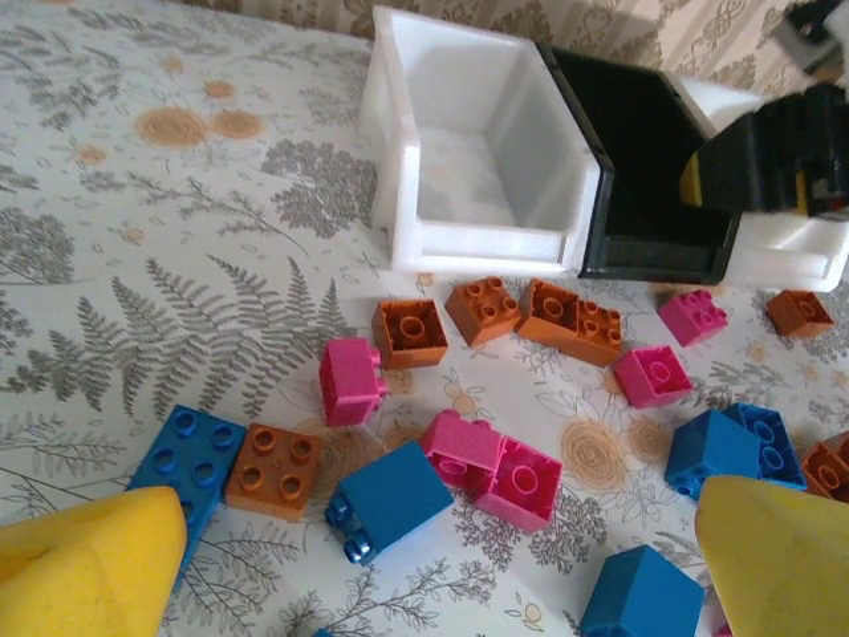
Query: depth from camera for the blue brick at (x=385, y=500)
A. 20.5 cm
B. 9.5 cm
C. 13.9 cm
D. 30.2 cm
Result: A
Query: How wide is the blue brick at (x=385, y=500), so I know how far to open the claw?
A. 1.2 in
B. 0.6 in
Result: A
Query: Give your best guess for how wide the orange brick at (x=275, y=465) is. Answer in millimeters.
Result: 31 mm.
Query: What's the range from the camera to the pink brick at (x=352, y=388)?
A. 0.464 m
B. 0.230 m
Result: B
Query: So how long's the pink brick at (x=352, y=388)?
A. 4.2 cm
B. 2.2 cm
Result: A
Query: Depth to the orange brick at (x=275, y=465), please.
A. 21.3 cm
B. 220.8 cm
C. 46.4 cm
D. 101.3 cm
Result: A
